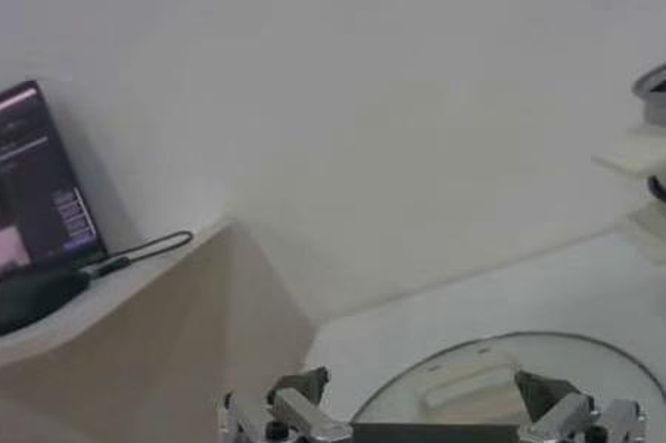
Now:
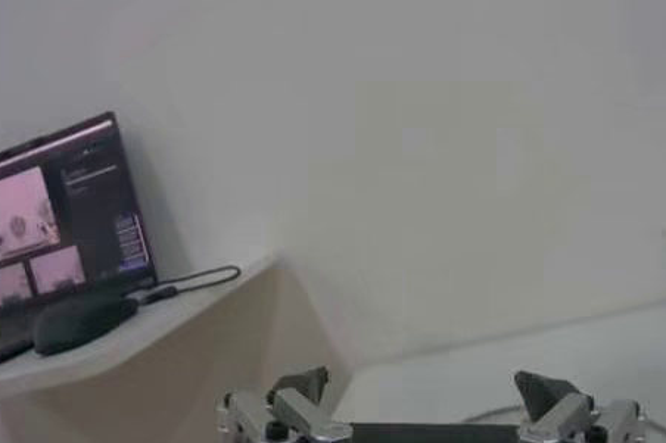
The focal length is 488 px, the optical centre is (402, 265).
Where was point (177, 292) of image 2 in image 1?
[129, 262]
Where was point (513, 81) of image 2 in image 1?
[450, 22]
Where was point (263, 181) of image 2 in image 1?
[205, 143]
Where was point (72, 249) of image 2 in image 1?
[11, 230]
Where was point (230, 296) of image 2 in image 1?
[185, 261]
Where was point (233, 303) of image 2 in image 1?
[190, 271]
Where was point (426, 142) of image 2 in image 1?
[368, 90]
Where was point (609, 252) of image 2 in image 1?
[554, 188]
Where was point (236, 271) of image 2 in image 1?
[188, 236]
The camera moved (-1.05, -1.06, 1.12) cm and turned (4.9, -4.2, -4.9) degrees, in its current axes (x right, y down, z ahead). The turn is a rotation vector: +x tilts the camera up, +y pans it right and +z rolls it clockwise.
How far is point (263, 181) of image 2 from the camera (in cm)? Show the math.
In image 1: (205, 143)
Lens distortion: small
Corrected for the turn = (205, 143) rotated by (-4.9, 4.2, 4.9) degrees = (257, 175)
Parallax in x = 257 − 263 = -6 px, too small to triangulate
Depth by eye ≈ 68.3 cm
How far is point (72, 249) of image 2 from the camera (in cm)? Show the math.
In image 1: (11, 230)
Lens distortion: small
Corrected for the turn = (11, 230) rotated by (-4.9, 4.2, 4.9) degrees = (71, 243)
Parallax in y = 243 − 249 = -6 px, too small to triangulate
Depth by eye ≈ 72.2 cm
